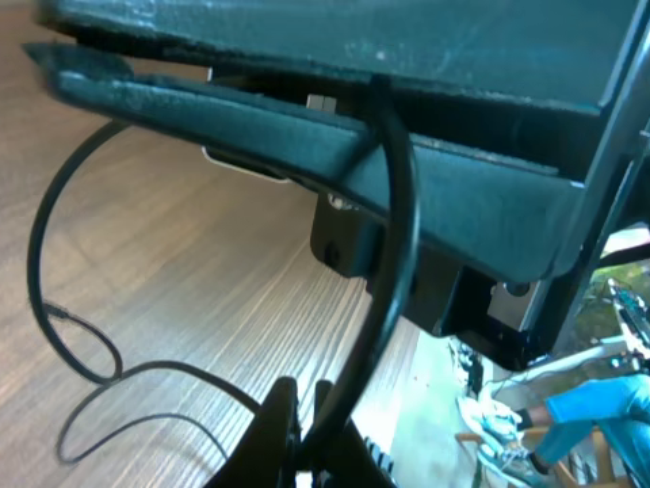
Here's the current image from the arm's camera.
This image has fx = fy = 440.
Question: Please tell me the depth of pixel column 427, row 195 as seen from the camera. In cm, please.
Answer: 6.8 centimetres.

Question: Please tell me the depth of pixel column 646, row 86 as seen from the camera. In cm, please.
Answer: 7.8 centimetres.

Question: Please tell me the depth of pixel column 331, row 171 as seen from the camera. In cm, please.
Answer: 6.1 centimetres.

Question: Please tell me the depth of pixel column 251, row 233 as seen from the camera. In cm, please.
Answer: 64.7 centimetres.

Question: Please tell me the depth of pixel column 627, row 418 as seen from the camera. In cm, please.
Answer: 134.0 centimetres.

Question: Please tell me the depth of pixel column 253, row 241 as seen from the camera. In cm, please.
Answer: 64.2 centimetres.

